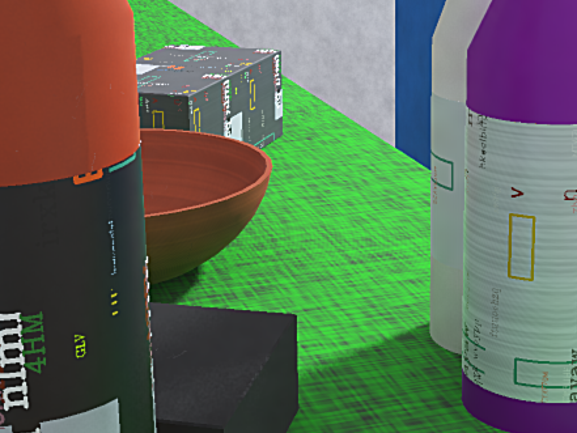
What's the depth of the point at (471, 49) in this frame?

about 496 millimeters

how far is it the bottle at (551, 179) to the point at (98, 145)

about 206 millimeters

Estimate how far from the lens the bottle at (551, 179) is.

about 482 millimeters

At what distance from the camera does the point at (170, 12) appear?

about 1547 millimeters

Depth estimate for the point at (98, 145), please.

about 336 millimeters

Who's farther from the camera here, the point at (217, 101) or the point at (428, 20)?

the point at (428, 20)

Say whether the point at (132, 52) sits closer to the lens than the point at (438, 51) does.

yes

